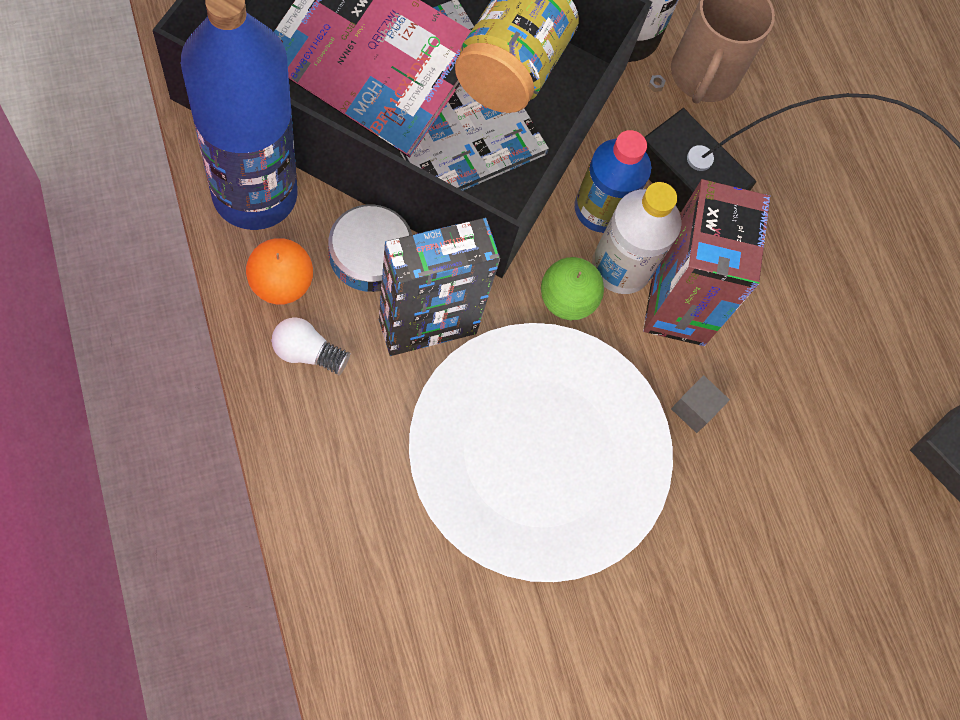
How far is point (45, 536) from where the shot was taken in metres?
1.179

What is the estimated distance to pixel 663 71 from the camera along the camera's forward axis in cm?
126.9

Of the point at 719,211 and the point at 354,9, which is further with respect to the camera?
the point at 354,9

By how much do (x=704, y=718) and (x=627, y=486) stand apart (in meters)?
0.224

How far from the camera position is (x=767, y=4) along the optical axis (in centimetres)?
118.3

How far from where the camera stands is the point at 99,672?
1.287 metres

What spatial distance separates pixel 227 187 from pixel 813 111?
2.177 feet

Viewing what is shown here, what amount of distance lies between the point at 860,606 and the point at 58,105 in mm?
1454

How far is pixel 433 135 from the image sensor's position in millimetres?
1188

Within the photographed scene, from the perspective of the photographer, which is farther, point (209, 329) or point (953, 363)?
point (953, 363)

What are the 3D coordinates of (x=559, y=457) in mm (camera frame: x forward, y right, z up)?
(1098, 78, -96)

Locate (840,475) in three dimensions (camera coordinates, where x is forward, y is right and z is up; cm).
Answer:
(113.0, 36.3, -11.6)

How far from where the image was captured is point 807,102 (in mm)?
1062

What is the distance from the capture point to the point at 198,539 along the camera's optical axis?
1.629 meters

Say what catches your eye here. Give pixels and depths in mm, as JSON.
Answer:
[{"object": "box", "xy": [708, 263], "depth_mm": 1007}, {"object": "book", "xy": [375, 62], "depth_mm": 1166}]

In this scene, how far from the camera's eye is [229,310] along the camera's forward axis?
1.114 metres

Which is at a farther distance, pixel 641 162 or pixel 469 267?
pixel 641 162

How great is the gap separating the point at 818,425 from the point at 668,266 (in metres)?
0.231
